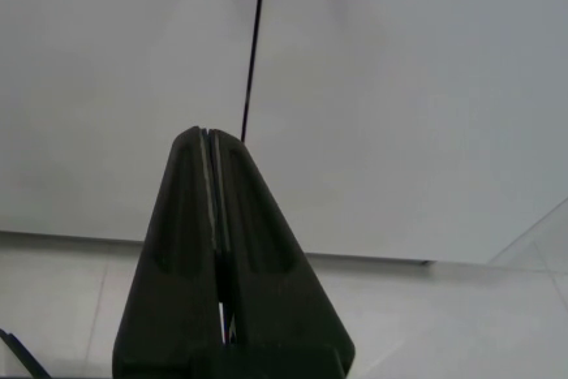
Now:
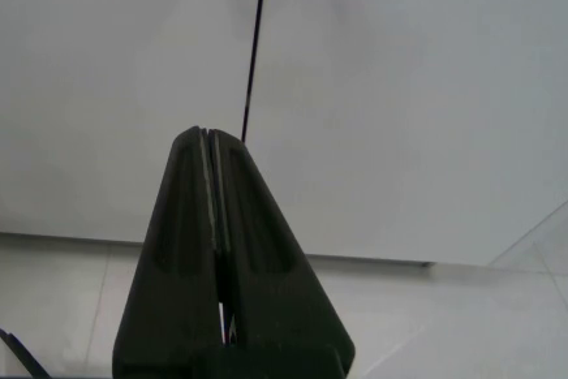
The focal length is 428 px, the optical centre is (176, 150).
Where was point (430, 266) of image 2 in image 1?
[430, 264]
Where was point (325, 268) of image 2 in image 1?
[324, 268]
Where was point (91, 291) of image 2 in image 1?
[91, 290]
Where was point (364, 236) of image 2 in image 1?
[363, 235]
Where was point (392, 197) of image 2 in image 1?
[392, 196]
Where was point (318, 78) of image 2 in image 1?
[317, 77]
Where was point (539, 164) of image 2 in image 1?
[539, 163]
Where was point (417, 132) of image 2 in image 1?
[416, 131]
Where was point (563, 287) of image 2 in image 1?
[562, 286]
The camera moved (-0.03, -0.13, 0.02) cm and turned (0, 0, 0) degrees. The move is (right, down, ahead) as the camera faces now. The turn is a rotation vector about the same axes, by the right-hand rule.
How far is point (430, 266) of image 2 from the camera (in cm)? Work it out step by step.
In image 1: (430, 264)
Lens distortion: small
Without the rotation = (430, 264) rotated by (0, 0, 0) degrees = (430, 264)
Disparity in y = 264 - 266 = -2 px, too small to triangulate
Depth by eye ≈ 80.5 cm
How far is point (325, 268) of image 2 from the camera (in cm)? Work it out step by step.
In image 1: (324, 268)
Lens distortion: small
Without the rotation = (324, 268) rotated by (0, 0, 0) degrees = (324, 268)
Disparity in x = 324 - 325 = -1 px, too small to triangulate
Depth by eye ≈ 80.0 cm
